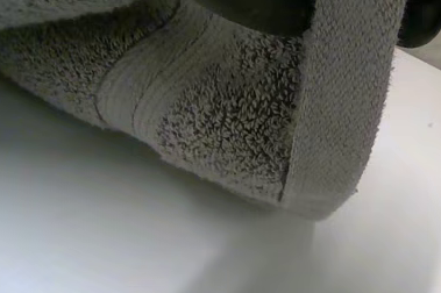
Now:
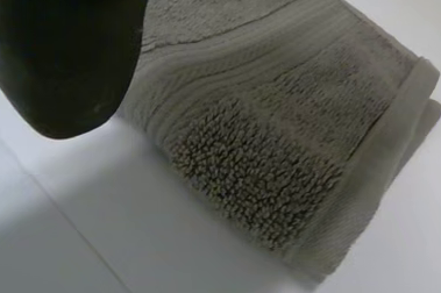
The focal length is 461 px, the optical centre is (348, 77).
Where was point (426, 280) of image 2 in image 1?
out of view
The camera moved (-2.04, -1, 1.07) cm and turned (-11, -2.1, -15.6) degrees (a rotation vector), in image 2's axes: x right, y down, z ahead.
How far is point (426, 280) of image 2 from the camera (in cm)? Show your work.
Match in image 1: out of view, so can't triangulate
Depth: about 21.1 cm
